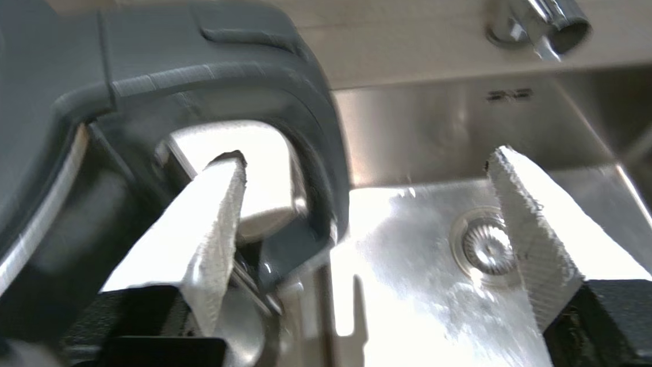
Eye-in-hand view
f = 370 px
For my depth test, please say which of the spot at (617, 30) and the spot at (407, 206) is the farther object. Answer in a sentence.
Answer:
That would be the spot at (407, 206).
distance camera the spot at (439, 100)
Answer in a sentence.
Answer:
The spot at (439, 100) sits about 395 millimeters away.
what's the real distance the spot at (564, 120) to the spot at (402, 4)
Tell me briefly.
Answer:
237 millimeters
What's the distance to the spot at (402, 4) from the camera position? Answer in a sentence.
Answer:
The depth is 398 millimeters.
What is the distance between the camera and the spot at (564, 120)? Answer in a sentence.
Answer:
It's about 436 millimeters away.
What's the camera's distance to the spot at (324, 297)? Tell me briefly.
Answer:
Around 480 millimeters.
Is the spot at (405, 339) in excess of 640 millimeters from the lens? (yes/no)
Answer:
no
